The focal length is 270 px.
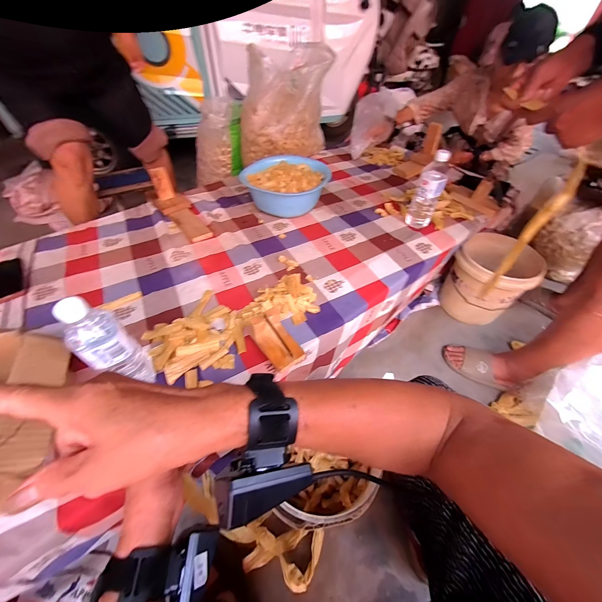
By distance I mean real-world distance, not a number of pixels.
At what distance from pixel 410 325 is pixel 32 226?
195.0cm

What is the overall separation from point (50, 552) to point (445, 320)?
1167mm

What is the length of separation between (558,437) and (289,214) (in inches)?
35.17

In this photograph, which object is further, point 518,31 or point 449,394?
point 518,31

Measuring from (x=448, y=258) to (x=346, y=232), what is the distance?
0.441 m

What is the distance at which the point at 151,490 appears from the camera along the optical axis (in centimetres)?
26.1

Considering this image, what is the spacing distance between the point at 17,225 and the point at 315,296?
5.709 feet

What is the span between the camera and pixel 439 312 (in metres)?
1.067

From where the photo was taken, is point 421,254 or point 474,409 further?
point 421,254

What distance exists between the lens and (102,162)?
64.60 inches

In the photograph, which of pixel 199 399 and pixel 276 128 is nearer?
pixel 199 399

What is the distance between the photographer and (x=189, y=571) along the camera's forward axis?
0.256 m

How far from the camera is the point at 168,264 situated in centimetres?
70.3

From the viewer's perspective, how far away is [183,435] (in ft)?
0.553

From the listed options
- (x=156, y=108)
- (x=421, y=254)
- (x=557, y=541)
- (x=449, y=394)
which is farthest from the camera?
(x=156, y=108)

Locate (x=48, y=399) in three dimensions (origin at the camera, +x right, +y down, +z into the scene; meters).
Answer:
(-0.155, 0.061, 0.165)

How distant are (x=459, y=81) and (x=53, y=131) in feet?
4.917

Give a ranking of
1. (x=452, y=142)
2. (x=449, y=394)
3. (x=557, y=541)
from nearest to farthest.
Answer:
(x=557, y=541) < (x=449, y=394) < (x=452, y=142)

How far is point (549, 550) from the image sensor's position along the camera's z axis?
15.0 cm

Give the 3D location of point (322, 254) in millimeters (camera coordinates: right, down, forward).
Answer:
(60, -129, 741)

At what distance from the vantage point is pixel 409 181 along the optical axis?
1024 mm

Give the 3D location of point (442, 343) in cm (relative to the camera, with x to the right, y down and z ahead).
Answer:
(53.0, 15.7, 100.3)

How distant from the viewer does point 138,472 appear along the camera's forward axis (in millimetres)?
164
